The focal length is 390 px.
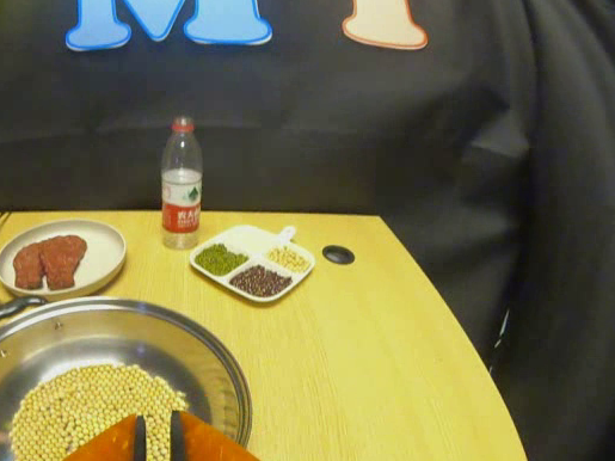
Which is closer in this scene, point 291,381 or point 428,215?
point 291,381

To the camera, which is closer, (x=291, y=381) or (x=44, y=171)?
(x=291, y=381)

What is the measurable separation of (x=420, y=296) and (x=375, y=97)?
38.9 centimetres

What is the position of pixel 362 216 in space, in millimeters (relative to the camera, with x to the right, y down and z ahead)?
(116, -33, 796)

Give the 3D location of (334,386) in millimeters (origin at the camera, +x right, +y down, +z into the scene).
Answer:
(43, 193, 406)

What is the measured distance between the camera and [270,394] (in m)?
0.379

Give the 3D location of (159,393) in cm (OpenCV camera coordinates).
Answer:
(-13.7, 18.7, 33.2)

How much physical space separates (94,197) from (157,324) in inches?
16.37

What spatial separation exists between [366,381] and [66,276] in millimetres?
432

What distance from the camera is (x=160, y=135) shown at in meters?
0.618

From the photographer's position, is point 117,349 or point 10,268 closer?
point 117,349

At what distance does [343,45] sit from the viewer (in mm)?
611

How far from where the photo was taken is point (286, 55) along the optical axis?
60.0cm

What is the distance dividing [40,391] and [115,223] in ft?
1.359

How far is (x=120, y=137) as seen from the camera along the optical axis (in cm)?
59.8

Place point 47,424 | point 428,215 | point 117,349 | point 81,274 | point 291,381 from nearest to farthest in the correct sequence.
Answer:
point 47,424 → point 117,349 → point 291,381 → point 81,274 → point 428,215

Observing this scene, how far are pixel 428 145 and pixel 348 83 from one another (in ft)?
0.683

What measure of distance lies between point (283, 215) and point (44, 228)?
0.442 metres

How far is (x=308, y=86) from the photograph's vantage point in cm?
63.6

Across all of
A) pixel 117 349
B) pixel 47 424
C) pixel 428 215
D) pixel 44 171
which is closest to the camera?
pixel 47 424

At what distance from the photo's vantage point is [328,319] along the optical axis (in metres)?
0.505

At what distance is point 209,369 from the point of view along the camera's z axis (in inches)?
13.39

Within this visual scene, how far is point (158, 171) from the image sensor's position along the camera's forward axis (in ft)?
2.138
